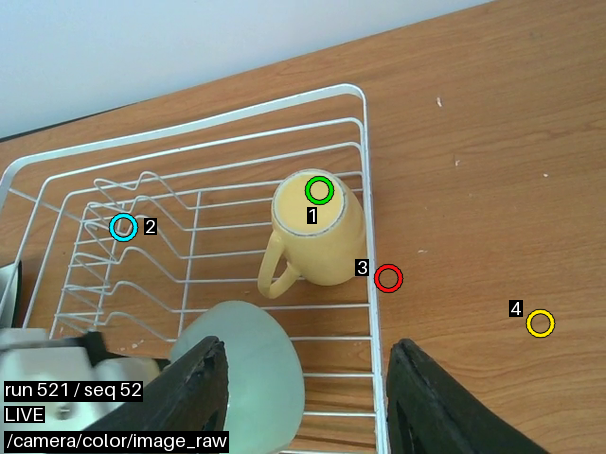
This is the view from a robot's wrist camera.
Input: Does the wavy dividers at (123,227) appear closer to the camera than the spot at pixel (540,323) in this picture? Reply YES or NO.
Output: NO
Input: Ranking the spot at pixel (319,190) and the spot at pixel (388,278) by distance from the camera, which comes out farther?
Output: The spot at pixel (388,278)
